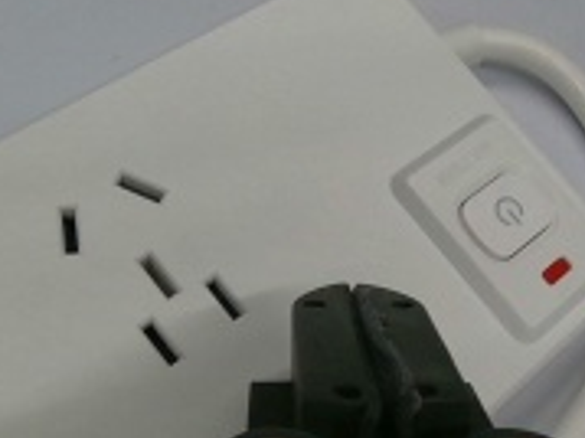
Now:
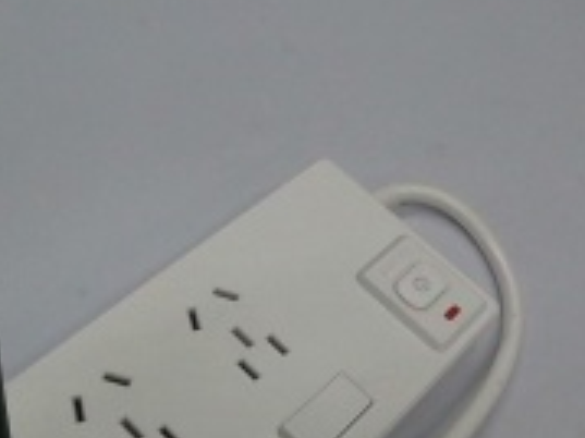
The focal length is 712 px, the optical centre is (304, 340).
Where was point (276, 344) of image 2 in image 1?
[222, 296]
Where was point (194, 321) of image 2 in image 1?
[69, 235]
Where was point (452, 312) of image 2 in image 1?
[557, 269]
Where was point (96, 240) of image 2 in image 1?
out of view
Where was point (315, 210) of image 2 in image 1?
[333, 48]
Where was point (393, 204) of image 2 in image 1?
[472, 59]
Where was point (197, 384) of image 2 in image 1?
[55, 362]
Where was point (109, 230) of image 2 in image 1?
out of view
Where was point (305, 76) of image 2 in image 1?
out of view
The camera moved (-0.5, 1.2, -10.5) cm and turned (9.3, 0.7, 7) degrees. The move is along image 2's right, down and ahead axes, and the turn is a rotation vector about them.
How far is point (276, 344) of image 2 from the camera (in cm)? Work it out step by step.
Same point in image 1: (222, 296)
Lens distortion: small
Without the rotation = (222, 296) rotated by (-9.3, -0.7, -7) degrees = (215, 423)
Shift in y = 423 − 344 = 79 px
Pixels from centre = 423 − 340 = 83 px
Depth = (focal length × move down − pixels from centre × move ahead) / shift = (712 × 1.2 − 83 × (-10.5)) / 79 = (854.4 − (-871.5)) / 79 = 1725.9 / 79 = 21.8 cm
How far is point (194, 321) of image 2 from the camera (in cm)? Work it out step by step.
Same point in image 1: (69, 235)
Lens distortion: small
Without the rotation = (69, 235) rotated by (-9.3, -0.7, -7) degrees = (57, 381)
Shift in x = 57 − 194 = -137 px
Pixels from centre = 57 − 304 = -247 px
Depth = (focal length × move right − pixels from centre × move ahead) / shift = (712 × (-0.5) − (-247) × (-10.5)) / (-137) = (-356 − 2593.5) / (-137) = -2949.5 / (-137) = 21.5 cm
